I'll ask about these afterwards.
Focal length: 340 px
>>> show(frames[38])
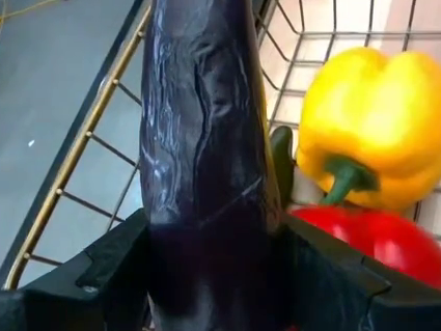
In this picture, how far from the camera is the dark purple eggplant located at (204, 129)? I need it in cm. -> Estimated at 7.7 cm.
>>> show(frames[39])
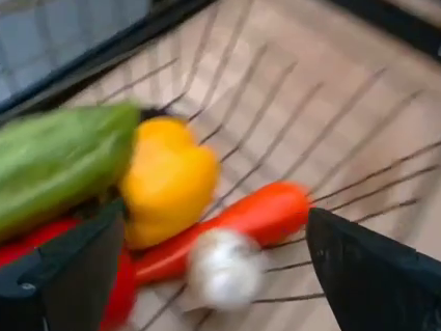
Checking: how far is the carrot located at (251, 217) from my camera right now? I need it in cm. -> Around 24.1 cm.
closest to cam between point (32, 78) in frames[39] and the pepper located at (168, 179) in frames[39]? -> It's the pepper located at (168, 179) in frames[39].
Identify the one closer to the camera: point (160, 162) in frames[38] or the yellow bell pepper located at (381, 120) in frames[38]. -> Point (160, 162) in frames[38], by the look of it.
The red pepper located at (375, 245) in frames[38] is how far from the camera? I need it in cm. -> It's about 13.9 cm away.
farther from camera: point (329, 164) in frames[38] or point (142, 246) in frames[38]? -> Point (329, 164) in frames[38], it's more distant.
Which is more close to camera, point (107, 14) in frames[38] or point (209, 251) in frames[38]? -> Point (209, 251) in frames[38] is closer.
